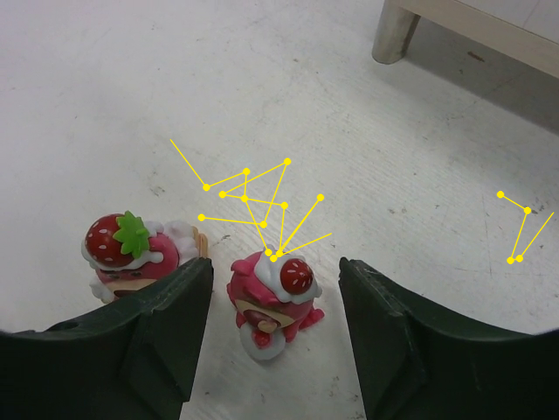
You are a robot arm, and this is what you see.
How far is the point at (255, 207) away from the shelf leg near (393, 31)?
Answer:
I get 13.9 cm.
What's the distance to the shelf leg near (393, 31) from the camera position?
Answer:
Somewhere near 21.2 cm.
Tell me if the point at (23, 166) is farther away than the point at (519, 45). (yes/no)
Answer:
Yes.
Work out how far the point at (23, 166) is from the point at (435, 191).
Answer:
Around 26.0 cm, point to point.
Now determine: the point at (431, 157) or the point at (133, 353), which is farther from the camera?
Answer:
The point at (431, 157) is more distant.
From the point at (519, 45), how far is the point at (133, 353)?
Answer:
20.7 cm or so.
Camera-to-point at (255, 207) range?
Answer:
Maybe 20.4 cm.
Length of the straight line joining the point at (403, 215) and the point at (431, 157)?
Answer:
Somewhere around 4.3 cm.
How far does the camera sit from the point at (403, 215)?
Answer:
Looks like 19.8 cm.
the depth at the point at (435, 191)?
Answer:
Looks like 20.2 cm.
